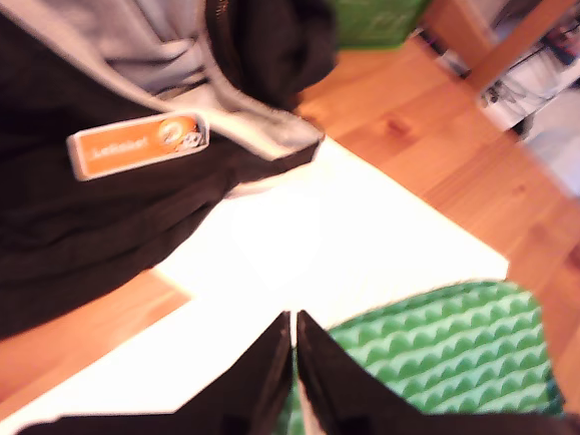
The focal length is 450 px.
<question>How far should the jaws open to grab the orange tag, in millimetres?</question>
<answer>33 millimetres</answer>
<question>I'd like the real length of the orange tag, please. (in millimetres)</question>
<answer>103 millimetres</answer>
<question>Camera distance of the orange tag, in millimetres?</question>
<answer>316 millimetres</answer>
